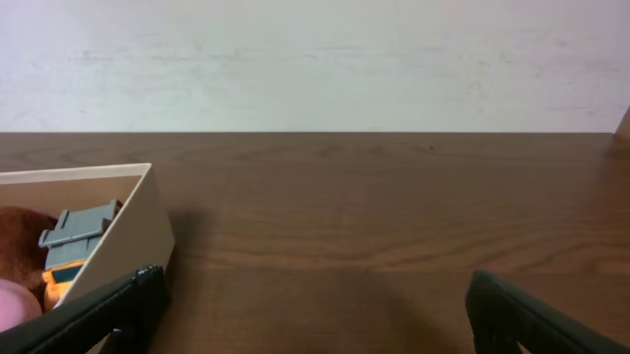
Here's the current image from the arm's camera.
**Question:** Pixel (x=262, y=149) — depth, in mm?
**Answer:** approx. 549 mm

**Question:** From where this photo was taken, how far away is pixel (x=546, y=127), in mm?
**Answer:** approx. 586 mm

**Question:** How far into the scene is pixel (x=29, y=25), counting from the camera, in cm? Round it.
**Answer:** approx. 53 cm

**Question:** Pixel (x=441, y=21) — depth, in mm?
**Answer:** approx. 500 mm

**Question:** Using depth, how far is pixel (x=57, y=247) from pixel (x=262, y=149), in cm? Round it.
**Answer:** approx. 34 cm

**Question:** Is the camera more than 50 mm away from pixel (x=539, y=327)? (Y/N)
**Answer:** Y

